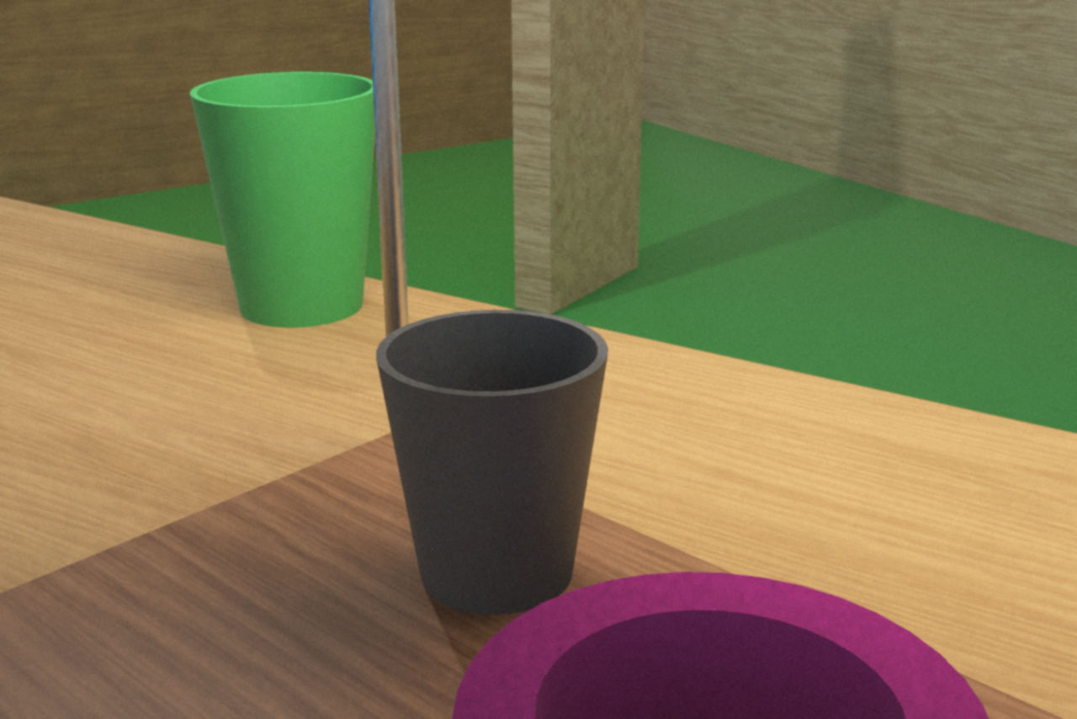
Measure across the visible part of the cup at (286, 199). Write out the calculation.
True size: about 13.4 cm
Edge pixels: (280, 72), (293, 327)
Apparent size = sqrt((293 - 280)^2 + (327 - 72)^2) = 255 px
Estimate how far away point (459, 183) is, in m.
3.515
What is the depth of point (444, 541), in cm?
38.6
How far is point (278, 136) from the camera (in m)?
0.609
